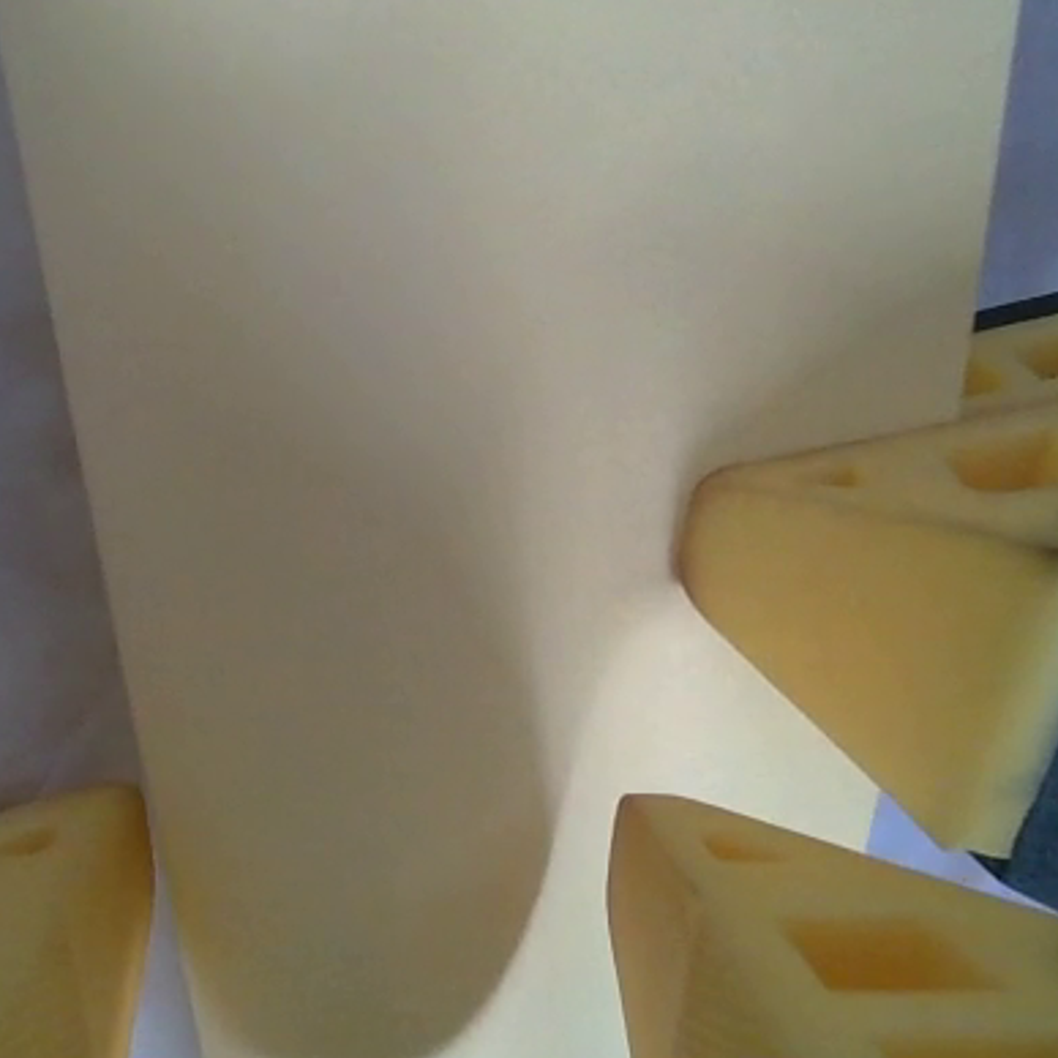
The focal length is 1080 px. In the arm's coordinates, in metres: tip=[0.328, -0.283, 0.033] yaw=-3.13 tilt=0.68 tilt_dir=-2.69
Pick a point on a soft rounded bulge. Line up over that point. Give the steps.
Soft rounded bulge: at (391, 612)
Going straight down, the gripper lands at: (359, 828)
Gap right in the picture ≈ 0.001 m
Gap up in the picture ≈ 0.021 m
Picture right, in the arm's axes = (cos(yaw), sin(yaw)) = (cos(-3.13), sin(-3.13)) = (-1.000, -0.012)
Picture up, in the arm's axes = (-sin(yaw), cos(yaw)) = (0.012, -1.000)
Move = gap right × picture right + gap up × picture up = 0.001 × (-1.000, -0.012) + 0.021 × (0.012, -1.000) = (-0.001, -0.021) m
Goal = tip + move = (0.328, -0.283) + (-0.001, -0.021) = (0.327, -0.304) m
Length of the move = √((-0.001)² + (-0.021)²) = 0.021 m
Already lined up (within 0.02 m)? 0.021 ≥ 0.02, so no
